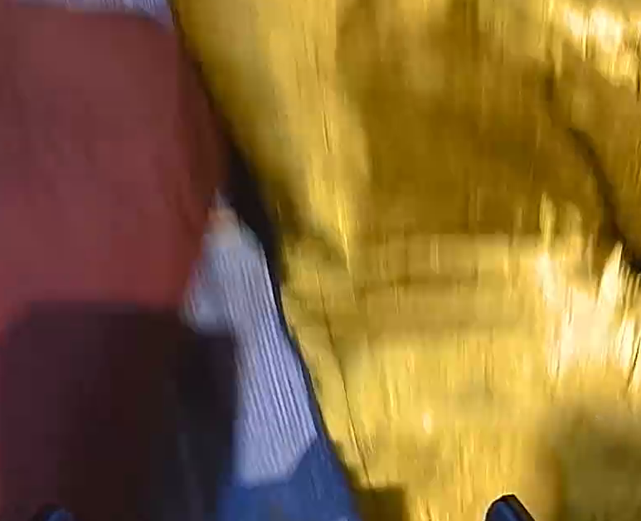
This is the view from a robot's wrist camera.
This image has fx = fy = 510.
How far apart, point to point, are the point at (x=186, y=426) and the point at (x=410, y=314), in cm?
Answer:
Approximately 10.9 cm.
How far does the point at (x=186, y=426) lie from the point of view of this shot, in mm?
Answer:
Approximately 204 mm.
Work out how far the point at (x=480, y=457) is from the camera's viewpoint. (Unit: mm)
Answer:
Approximately 203 mm.
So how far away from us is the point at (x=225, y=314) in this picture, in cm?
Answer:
Approximately 22.3 cm.
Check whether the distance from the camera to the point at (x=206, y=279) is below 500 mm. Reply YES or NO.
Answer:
YES.
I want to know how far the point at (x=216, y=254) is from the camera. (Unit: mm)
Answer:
Approximately 231 mm.
